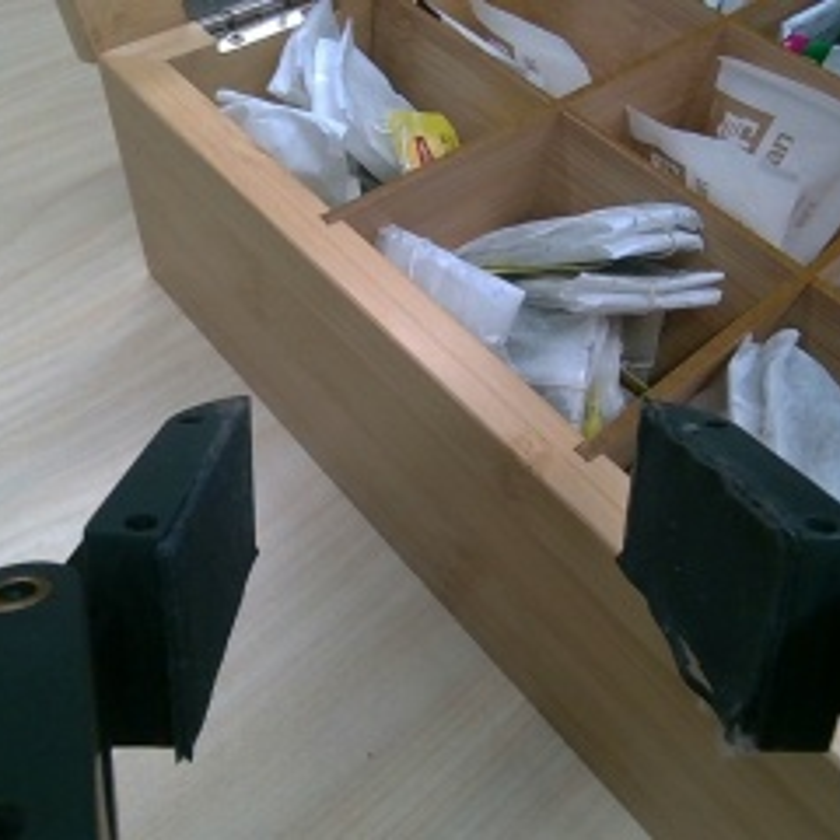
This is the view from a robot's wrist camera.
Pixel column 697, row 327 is 5.0 centimeters above the table.
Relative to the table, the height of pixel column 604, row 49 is 5.3 centimeters.
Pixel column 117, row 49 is 7.4 centimeters above the table.
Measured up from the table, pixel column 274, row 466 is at 0.0 centimeters.
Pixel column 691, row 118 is 5.5 centimeters above the table.
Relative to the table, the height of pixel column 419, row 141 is 6.3 centimeters.
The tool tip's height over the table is 8.4 centimeters.
